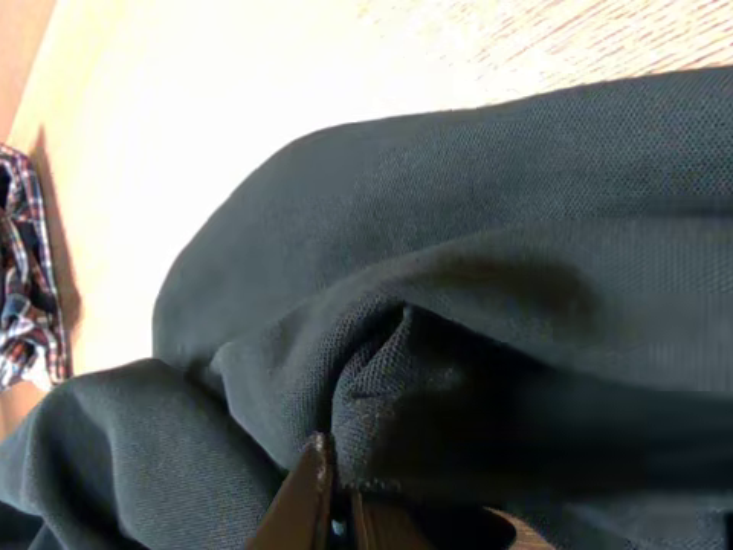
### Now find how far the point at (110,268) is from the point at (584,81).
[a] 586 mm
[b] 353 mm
b

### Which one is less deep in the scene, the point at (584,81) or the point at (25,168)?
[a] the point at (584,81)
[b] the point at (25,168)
a

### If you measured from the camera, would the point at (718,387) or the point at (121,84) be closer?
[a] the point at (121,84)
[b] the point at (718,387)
b

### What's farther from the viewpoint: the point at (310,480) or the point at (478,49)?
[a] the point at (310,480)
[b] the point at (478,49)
b

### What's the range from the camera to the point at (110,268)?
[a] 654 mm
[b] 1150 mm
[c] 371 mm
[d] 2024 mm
c

